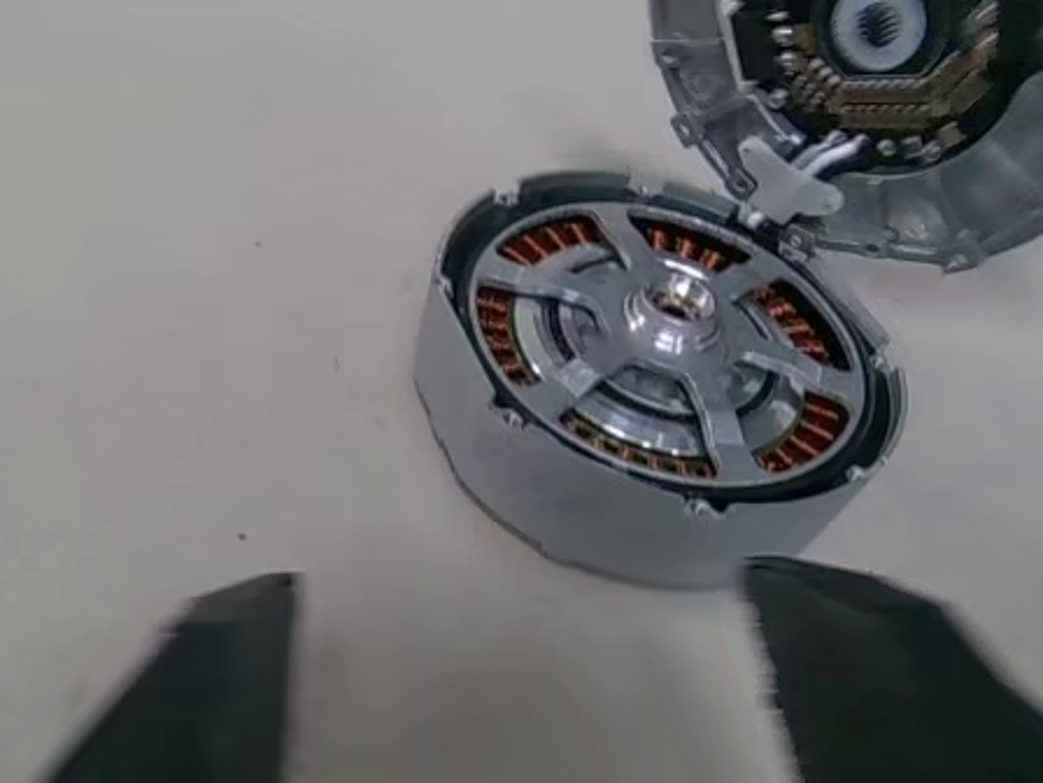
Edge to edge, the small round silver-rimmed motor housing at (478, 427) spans 8.6 cm.
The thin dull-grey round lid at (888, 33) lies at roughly 16.2 cm from the camera.
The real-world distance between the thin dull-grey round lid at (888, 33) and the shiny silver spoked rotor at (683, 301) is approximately 5.9 cm.
